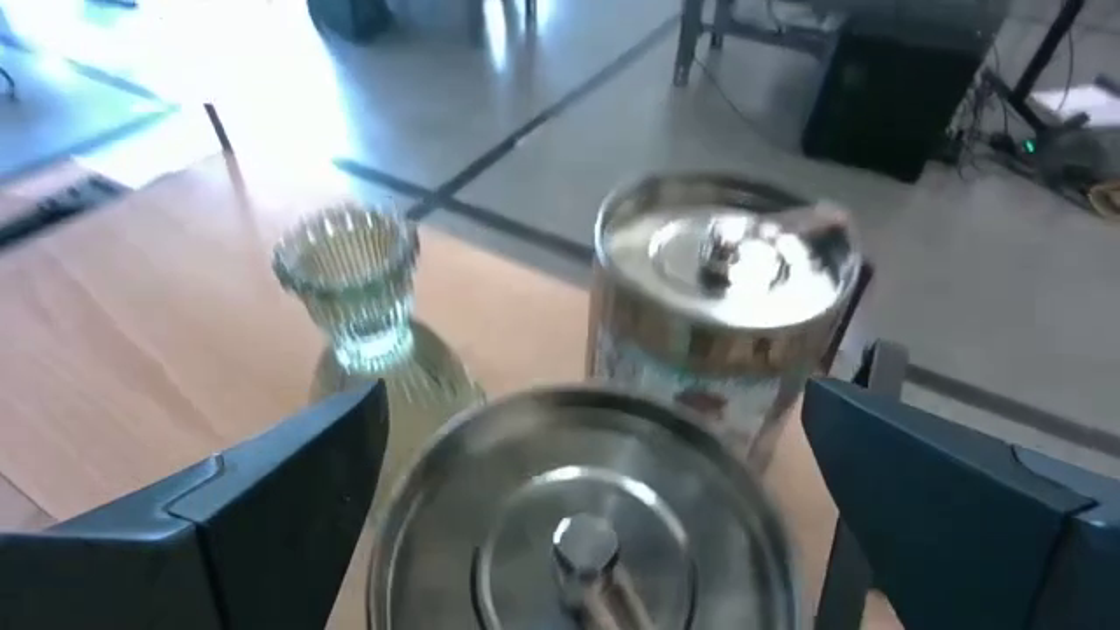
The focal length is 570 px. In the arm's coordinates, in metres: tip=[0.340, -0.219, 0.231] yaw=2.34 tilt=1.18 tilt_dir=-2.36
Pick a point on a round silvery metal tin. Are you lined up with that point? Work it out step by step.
Round silvery metal tin: at (587, 510)
Where the gripper would land if it went straight down: (609, 431)
Gap right in the picture: about -0.005 m
Gap up in the picture: about -0.015 m
Picture right, in the arm's axes = (cos(yaw), sin(yaw)) = (cos(2.34), sin(2.34)) = (-0.696, 0.718)
Picture up, in the arm's axes = (-sin(yaw), cos(yaw)) = (-0.718, -0.696)
Move = gap right * picture right + gap up * picture up = -0.005 * (-0.696, 0.718) + (-0.015) * (-0.718, -0.696) = (0.014, 0.007) m
New position = tip + move = (0.340, -0.219) + (0.014, 0.007) = (0.354, -0.212) m
Length of the move = sqrt(0.014^2 + 0.007^2) = 0.016 m
Lined up (within 0.02 m)? 0.016 < 0.02, so yes
